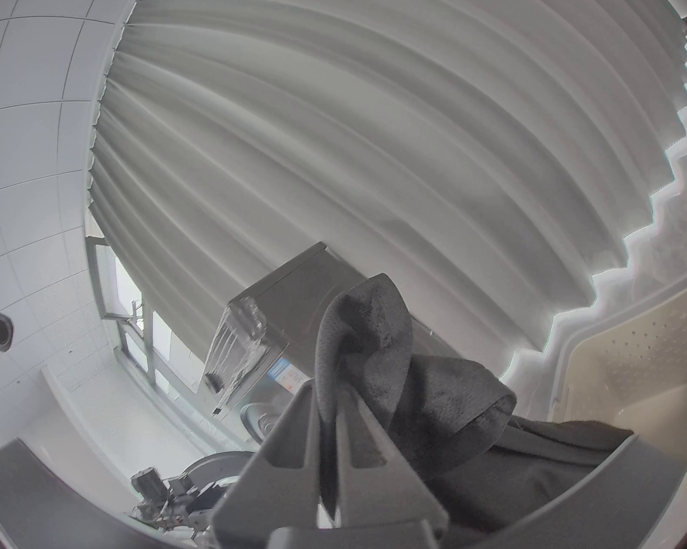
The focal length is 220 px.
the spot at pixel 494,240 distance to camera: 60.9 cm
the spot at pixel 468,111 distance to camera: 45.8 cm
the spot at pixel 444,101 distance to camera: 46.6 cm
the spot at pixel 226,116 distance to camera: 64.5 cm
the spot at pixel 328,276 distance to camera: 57.7 cm
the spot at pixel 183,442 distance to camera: 241.5 cm
